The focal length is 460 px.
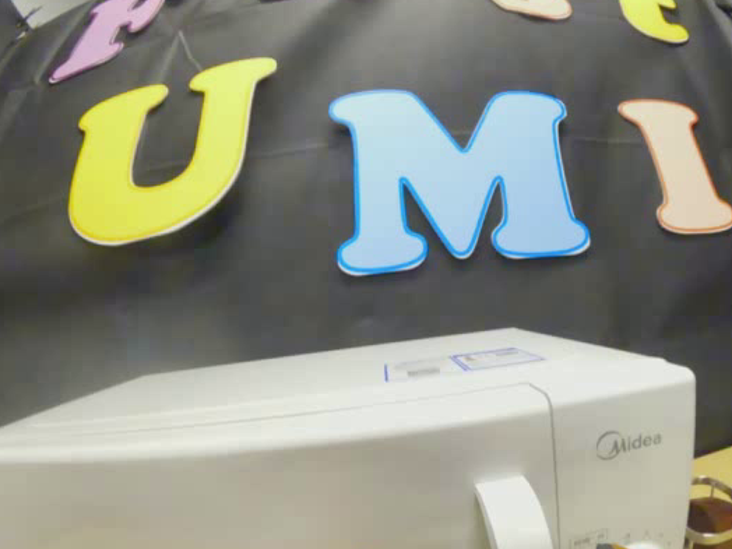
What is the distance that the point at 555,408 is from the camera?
5.89 inches

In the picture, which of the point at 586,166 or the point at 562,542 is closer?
the point at 562,542

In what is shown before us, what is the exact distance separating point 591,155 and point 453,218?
10.34 inches

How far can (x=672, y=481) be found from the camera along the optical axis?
0.145 metres

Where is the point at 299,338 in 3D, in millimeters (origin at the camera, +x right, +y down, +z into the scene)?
(-86, 89, 558)

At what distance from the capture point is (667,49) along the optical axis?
2.261 ft

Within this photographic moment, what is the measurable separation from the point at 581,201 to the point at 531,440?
0.547 m

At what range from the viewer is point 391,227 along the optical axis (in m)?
0.585

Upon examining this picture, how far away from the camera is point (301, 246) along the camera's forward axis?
1.903 ft

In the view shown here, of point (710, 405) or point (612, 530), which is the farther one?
point (710, 405)

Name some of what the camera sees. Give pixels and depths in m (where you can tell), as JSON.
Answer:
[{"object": "white microwave", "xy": [261, 517], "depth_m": 0.148}, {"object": "small wire basket", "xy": [715, 545]}]

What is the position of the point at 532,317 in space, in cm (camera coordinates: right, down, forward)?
(21.7, 6.2, 55.2)

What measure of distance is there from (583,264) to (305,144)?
1.424 ft

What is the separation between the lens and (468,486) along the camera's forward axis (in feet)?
0.484

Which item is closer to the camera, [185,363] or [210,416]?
[210,416]

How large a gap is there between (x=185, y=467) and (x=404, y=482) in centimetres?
8.8

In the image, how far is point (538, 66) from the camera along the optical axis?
656mm

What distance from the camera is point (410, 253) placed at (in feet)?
1.894
